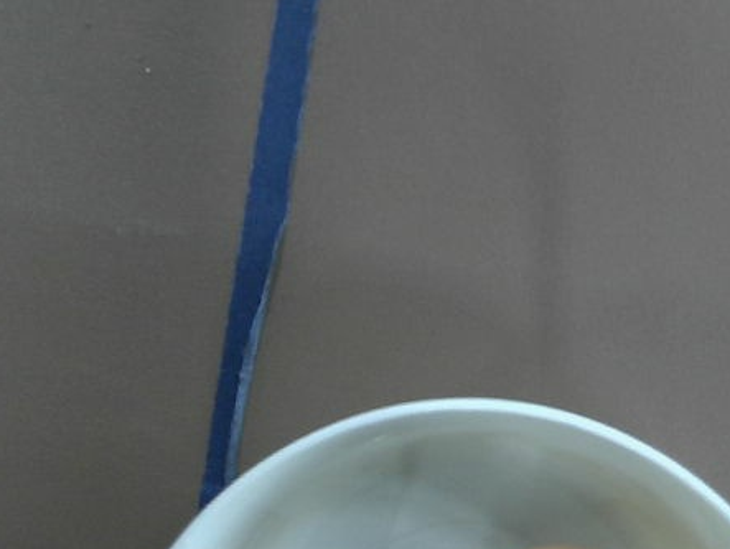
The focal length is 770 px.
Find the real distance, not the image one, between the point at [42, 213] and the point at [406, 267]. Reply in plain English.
The 3D distance between the point at [42, 213] and the point at [406, 267] comes to 8.6 cm.
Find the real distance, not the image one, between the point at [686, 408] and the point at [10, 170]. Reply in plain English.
The 3D distance between the point at [686, 408] and the point at [10, 170] comes to 16.5 cm.
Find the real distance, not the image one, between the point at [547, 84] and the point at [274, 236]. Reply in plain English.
The 3D distance between the point at [547, 84] and the point at [274, 236] comes to 7.2 cm.
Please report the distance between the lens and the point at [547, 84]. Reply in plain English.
The distance between the lens and the point at [547, 84] is 17.3 cm.
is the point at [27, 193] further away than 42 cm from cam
No
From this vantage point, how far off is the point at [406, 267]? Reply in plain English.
The camera is separated from the point at [406, 267] by 17.5 cm.
